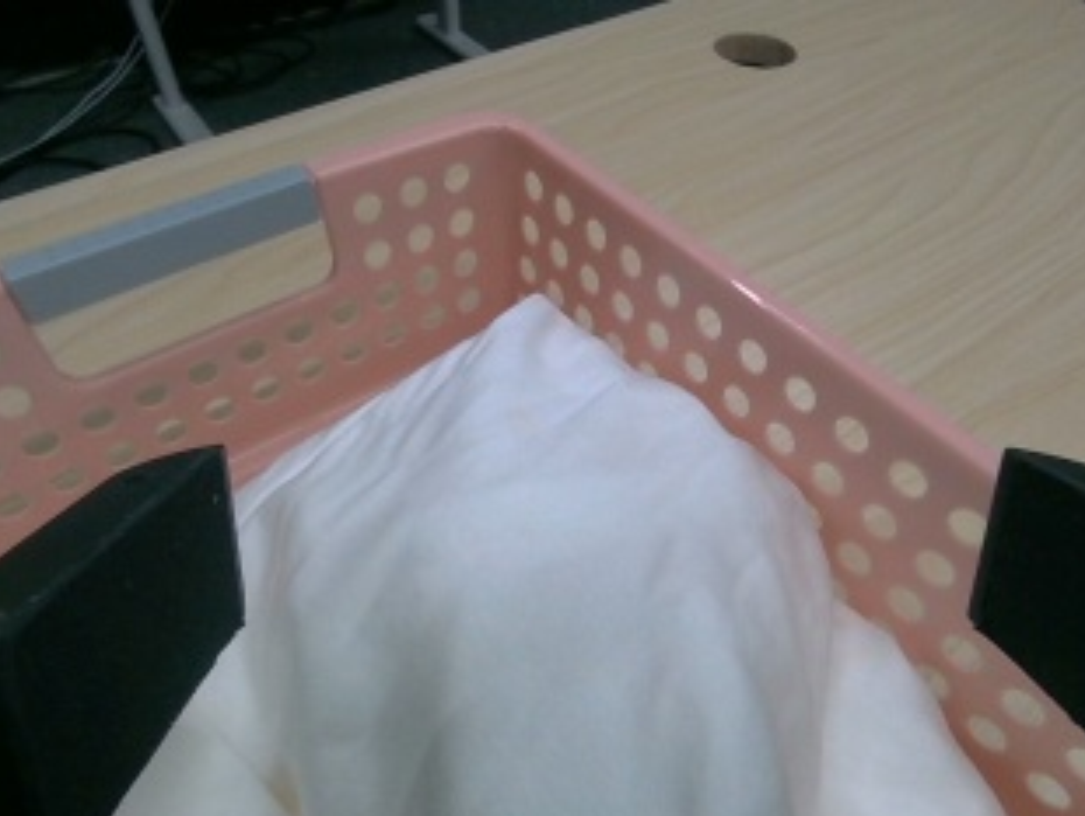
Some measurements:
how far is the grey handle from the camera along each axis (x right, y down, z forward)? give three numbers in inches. (-4.2, -1.6, 7.4)
